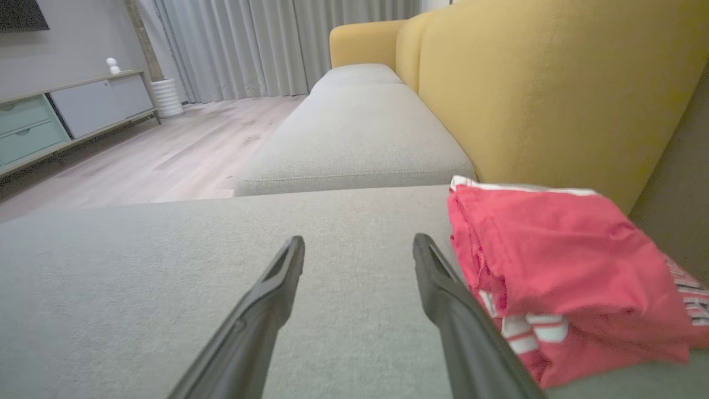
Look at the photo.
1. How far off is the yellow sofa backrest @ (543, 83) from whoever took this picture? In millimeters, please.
The depth is 443 millimeters.
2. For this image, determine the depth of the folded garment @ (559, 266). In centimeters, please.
I'd say 19.5 centimeters.
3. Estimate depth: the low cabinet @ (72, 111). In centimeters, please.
It's 178.5 centimeters away.
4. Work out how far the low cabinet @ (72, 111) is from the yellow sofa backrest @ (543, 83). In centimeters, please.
roughly 268.3 centimeters
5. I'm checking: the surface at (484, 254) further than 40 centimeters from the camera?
No
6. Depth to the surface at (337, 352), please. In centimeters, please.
The depth is 20.8 centimeters.
